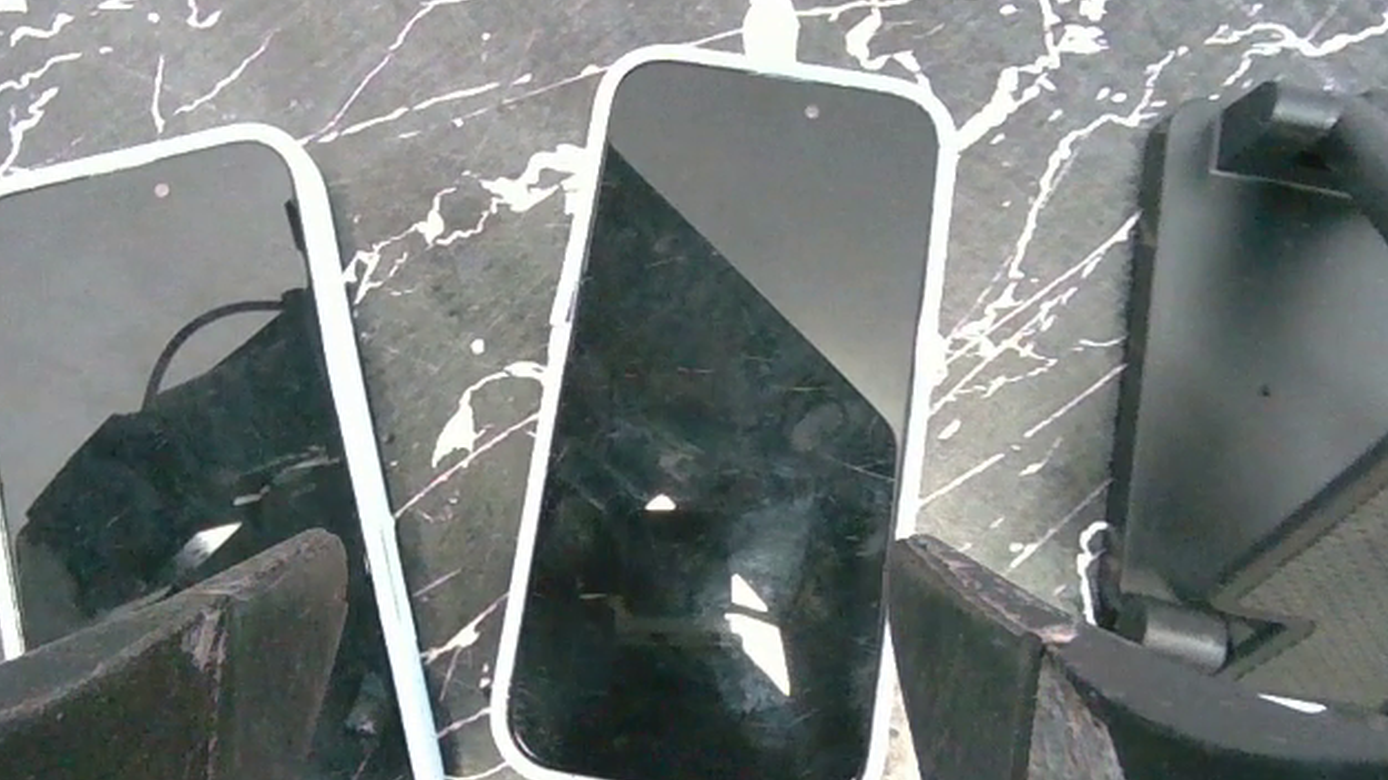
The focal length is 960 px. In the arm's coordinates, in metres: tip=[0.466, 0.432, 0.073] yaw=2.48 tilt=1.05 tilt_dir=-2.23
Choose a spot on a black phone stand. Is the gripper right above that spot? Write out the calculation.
Black phone stand: pixel (1355, 506)
Going straight down, the gripper lands at: (620, 566)
Error right in the picture ≈ 0.105 m
Error up in the picture ≈ 0.005 m
Picture right, in the arm's axes = (cos(yaw), sin(yaw)) = (cos(2.48), sin(2.48)) = (-0.789, 0.614)
Picture up, in the arm's axes = (-sin(yaw), cos(yaw)) = (-0.614, -0.789)
Move = error right × picture right + error up × picture up = 0.105 × (-0.789, 0.614) + 0.005 × (-0.614, -0.789) = (-0.086, 0.061) m
Target = tip + move = (0.466, 0.432) + (-0.086, 0.061) = (0.380, 0.493) m
Distance to move = √((-0.086)² + 0.061²) = 0.105 m
Lined up (within 0.02 m)? 0.105 ≥ 0.02, so no
